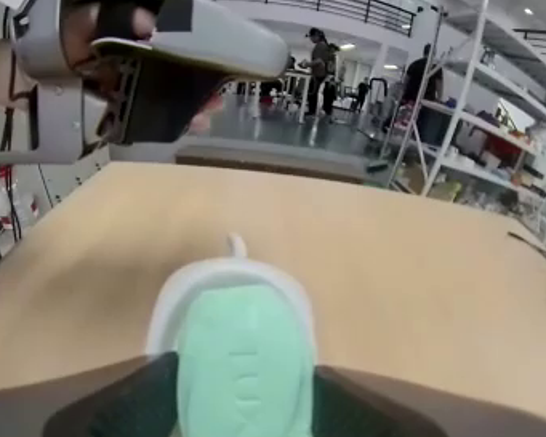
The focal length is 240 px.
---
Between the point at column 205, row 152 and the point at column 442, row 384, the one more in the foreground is the point at column 442, row 384.
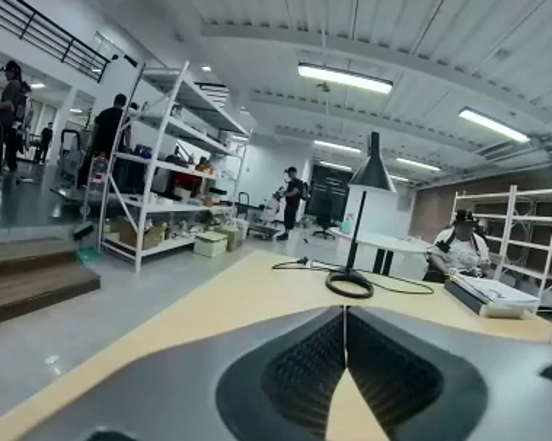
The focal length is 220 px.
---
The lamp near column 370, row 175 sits 0.555 m from the camera.
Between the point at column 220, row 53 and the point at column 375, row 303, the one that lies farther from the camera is the point at column 220, row 53.
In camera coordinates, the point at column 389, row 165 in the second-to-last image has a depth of 2.679 m.
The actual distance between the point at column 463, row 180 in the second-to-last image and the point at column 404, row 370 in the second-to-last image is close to 3.209 m.
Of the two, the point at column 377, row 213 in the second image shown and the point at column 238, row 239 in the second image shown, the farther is the point at column 377, row 213 in the second image shown.
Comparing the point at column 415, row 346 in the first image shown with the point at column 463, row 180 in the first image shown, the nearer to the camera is the point at column 415, row 346 in the first image shown.
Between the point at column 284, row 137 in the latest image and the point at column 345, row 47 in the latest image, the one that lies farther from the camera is the point at column 284, row 137 in the latest image.
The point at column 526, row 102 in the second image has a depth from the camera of 1.417 m.
